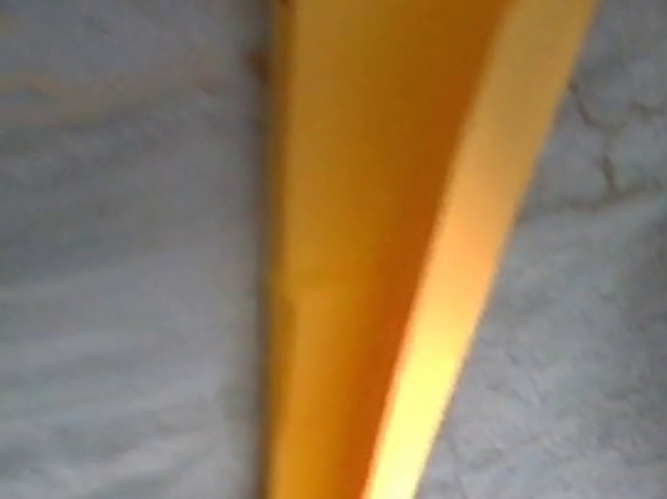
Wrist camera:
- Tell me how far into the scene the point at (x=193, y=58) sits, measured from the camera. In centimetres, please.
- 13.4 cm
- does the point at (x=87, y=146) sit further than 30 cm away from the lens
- no
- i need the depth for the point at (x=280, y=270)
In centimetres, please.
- 14.5 cm
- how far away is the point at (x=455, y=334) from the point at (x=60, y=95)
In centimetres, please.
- 8.0 cm
